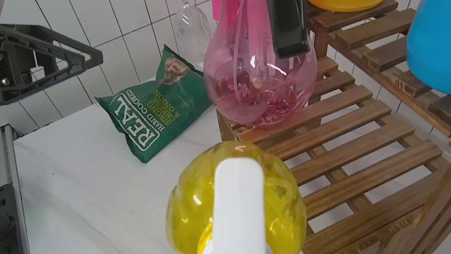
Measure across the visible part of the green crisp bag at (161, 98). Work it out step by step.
True size ≈ 20.8 cm
Opposite edges: (120, 131), (197, 71)
Size in pixels = sqrt((197 - 120)^2 + (131 - 71)^2) = 98 px
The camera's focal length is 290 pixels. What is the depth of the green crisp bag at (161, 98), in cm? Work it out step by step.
Distance from the camera = focal length * true size / size in pixels = 290 * 20.8 / 98 = 61.6 cm
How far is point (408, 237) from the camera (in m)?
0.31
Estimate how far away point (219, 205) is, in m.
0.09
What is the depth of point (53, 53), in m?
0.29
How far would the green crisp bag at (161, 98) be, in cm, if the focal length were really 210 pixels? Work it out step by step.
Distance from the camera = focal length * true size / size in pixels = 210 * 20.8 / 98 = 44.6 cm
